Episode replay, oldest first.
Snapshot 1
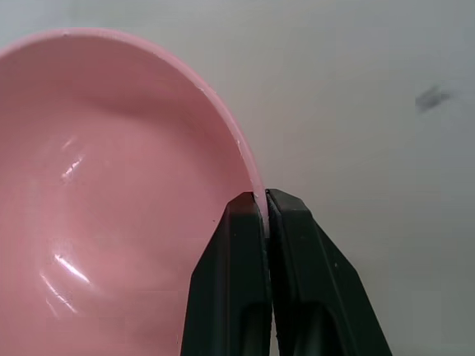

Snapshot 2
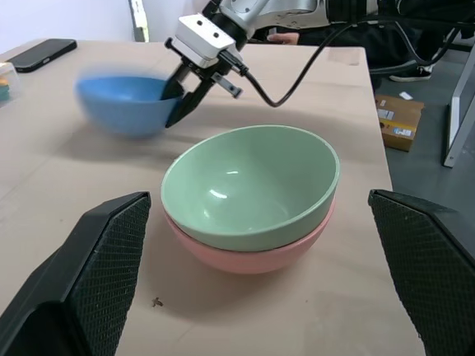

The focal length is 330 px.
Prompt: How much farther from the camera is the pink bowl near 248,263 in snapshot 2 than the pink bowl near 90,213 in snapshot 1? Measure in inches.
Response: 3.3 inches.

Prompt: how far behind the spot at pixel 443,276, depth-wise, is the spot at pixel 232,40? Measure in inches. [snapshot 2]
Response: Around 10.8 inches.

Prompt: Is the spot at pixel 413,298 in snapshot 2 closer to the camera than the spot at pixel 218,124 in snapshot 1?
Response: Yes.

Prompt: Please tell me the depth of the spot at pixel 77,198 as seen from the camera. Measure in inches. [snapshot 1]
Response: Around 5.5 inches.

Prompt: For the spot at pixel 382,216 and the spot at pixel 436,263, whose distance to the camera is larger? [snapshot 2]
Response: The spot at pixel 382,216.

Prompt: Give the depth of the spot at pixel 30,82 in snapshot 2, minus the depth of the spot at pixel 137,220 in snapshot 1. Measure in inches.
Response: 19.5 inches.

